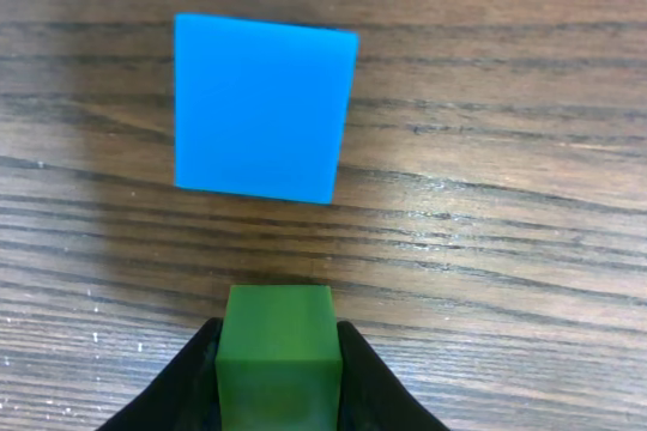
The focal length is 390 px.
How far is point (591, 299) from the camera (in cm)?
10.1
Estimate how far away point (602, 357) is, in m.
0.109
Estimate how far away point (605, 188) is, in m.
0.089
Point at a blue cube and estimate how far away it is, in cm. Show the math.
Pixel: (264, 72)
Edges: (175, 99), (344, 119)
Size in the image = sqrt((344 - 175)^2 + (119 - 99)^2) = 170 px
Physical size ≈ 2.6 cm
Depth = focal length * physical size / size in the image = 390 * 2.6 / 170 = 6.0 cm
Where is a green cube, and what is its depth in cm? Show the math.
Pixel: (277, 359)
Edges: (217, 357), (340, 357)
Size in the image = 340 - 217 = 123 px
Physical size ≈ 2.4 cm
Depth = focal length * physical size / size in the image = 390 * 2.4 / 123 = 7.6 cm
